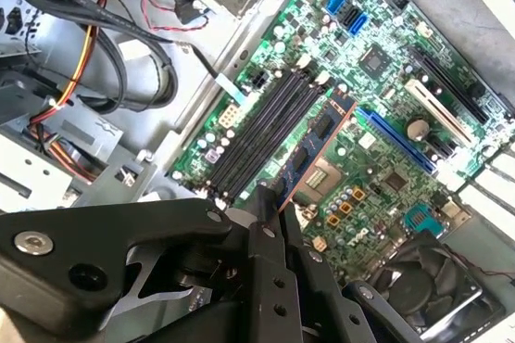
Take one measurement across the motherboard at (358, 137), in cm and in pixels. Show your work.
Real size ≈ 25.1 cm
Edges: (249, 60), (469, 215)
Size in the image = √((469 - 249)² + (215 - 60)²) = 269 px
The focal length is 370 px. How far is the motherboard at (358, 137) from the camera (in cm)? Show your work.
Depth = focal length · real size / size in the image = 370 · 25.1 / 269 = 34.5 cm
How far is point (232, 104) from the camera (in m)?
0.317
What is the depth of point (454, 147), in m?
0.345
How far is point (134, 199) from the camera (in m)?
0.289
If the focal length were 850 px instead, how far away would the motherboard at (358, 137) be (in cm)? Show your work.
Depth = focal length · real size / size in the image = 850 · 25.1 / 269 = 79.3 cm
